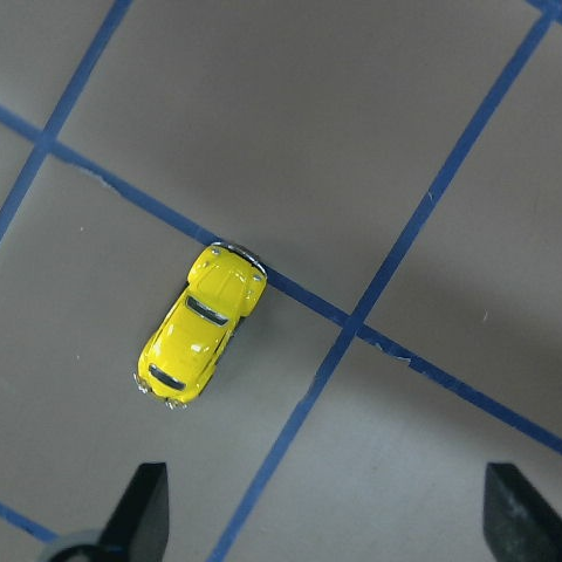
* **forward distance from the gripper tips along the gripper's pointing direction to the yellow beetle car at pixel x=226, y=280:** 16.0 centimetres.
* **shift to point the gripper at the yellow beetle car:** 4.4 centimetres to the left, 4.2 centimetres up.
